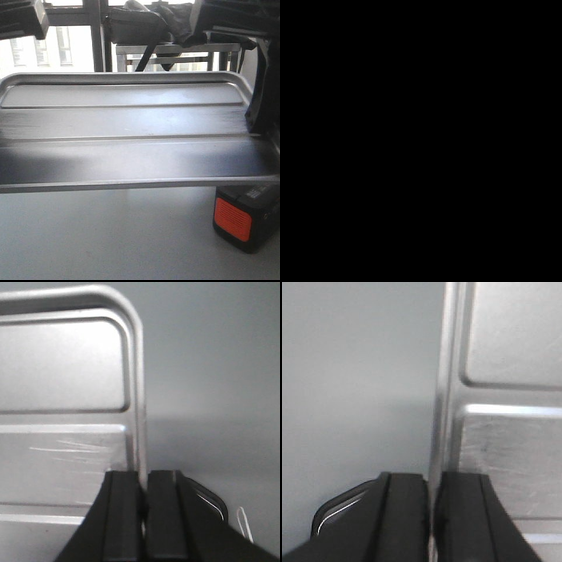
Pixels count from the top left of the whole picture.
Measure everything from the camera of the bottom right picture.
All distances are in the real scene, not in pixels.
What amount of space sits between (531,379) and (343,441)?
0.891 meters

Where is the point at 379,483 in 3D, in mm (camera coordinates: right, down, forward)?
(-12, 17, 109)

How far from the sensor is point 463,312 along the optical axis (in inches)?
4.66

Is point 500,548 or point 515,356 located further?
point 515,356

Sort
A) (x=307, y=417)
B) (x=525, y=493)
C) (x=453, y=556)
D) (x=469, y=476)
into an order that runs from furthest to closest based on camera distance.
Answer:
(x=307, y=417) > (x=525, y=493) > (x=469, y=476) > (x=453, y=556)

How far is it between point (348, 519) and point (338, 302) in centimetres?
94.4

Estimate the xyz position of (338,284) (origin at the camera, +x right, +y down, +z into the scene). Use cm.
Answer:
(-20.0, -33.0, 94.9)

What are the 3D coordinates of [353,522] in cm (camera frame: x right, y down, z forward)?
(-1.5, 2.2, 8.6)

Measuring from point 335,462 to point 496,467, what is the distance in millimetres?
893

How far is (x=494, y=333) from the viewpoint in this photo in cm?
12.3

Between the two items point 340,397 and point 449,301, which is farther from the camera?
point 340,397

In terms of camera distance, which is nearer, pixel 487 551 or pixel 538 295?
pixel 487 551

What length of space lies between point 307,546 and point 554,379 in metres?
0.094

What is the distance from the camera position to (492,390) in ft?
0.424

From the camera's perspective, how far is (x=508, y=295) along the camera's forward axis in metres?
0.120

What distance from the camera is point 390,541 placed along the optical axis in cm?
8.5

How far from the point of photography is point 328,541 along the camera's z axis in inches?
3.05

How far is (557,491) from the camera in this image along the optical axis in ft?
0.467

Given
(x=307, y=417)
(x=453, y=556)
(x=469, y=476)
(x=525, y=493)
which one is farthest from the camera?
(x=307, y=417)

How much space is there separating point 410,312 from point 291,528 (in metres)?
0.614

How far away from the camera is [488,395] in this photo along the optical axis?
13.0 centimetres

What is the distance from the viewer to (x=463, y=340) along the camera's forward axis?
121 millimetres

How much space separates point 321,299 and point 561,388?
916 millimetres
